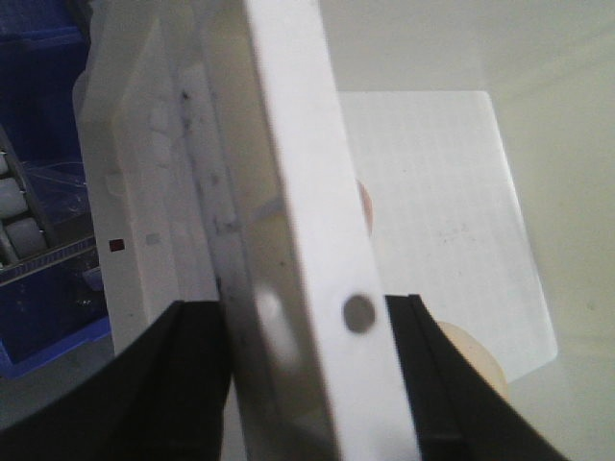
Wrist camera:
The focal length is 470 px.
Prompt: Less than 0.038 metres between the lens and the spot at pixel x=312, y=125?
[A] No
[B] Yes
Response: A

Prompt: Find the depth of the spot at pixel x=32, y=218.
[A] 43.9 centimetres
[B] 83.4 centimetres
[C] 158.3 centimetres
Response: A

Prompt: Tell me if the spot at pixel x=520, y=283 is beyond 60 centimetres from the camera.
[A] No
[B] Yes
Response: A

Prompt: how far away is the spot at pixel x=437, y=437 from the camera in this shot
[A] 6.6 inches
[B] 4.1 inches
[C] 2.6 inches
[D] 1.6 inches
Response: C

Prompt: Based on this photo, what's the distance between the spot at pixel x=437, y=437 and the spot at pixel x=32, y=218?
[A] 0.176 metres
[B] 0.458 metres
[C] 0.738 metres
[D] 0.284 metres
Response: B

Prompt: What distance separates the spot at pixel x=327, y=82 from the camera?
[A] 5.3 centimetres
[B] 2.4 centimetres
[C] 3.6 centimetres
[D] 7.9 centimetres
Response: D

